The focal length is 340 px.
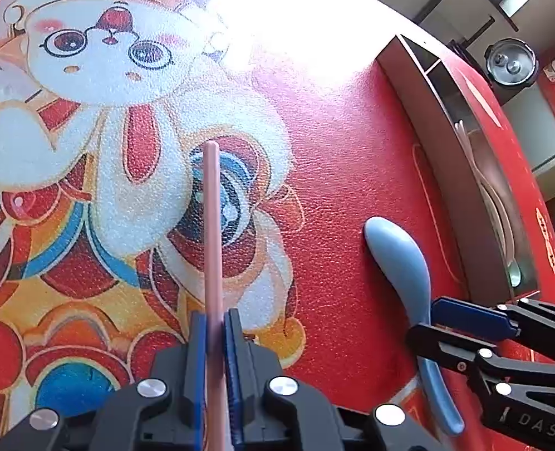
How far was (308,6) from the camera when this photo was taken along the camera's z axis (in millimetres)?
316

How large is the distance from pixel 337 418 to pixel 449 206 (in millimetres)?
239

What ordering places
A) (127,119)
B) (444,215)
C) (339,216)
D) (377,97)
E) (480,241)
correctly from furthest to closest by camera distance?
(377,97) → (444,215) → (480,241) → (339,216) → (127,119)

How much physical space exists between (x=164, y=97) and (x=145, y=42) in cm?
5.1

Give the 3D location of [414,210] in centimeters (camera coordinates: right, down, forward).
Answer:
(10.3, -1.2, 24.2)

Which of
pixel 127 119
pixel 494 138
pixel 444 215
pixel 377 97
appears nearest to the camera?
pixel 127 119

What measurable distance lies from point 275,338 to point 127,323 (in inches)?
2.54

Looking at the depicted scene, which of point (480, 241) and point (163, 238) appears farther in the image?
point (480, 241)

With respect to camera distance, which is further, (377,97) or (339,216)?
(377,97)

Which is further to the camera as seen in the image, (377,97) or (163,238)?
(377,97)

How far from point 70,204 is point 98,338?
0.057 metres

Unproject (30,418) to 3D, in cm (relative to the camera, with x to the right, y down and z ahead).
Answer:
(-5.2, 4.3, 5.2)

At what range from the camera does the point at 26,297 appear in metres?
0.101

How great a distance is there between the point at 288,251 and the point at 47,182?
11.7 centimetres

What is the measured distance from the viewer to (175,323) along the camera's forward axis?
12.8 centimetres

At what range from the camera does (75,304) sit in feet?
0.362

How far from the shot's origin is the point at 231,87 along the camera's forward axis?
0.199m

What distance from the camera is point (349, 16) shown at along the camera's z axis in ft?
1.182

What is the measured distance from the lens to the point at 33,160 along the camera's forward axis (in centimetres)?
12.1

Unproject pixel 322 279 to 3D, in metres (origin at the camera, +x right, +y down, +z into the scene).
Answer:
(0.023, 0.027, 0.173)

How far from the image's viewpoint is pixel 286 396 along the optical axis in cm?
7.7

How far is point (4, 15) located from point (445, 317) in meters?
0.348

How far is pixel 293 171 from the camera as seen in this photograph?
19.3 cm
